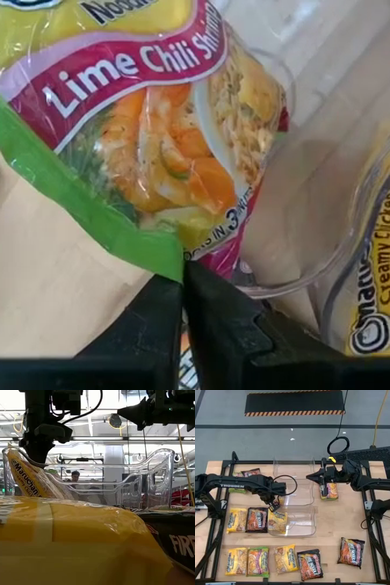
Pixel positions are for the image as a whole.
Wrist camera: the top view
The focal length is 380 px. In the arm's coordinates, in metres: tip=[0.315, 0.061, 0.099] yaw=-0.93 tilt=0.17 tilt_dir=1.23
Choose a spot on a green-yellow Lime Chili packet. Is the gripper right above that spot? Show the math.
Green-yellow Lime Chili packet: pixel (126, 128)
Spot straight below the gripper: (191, 208)
Offset right in the image ≈ -0.017 m
Offset up in the image ≈ 0.043 m
Image right, in the arm's axes = (cos(yaw), sin(yaw)) = (cos(-0.93), sin(-0.93)) = (0.598, -0.802)
Image up, in the arm's axes = (-sin(yaw), cos(yaw)) = (0.802, 0.598)
Move = offset right * image right + offset up * image up = -0.017 * (0.598, -0.802) + 0.043 * (0.802, 0.598) = (0.024, 0.039) m
Target = tip + move = (0.315, 0.061) + (0.024, 0.039) = (0.339, 0.100) m
Length of the move = sqrt(0.024^2 + 0.039^2) = 0.046 m
Lined up (within 0.02 m)? 0.046 >= 0.02, so no
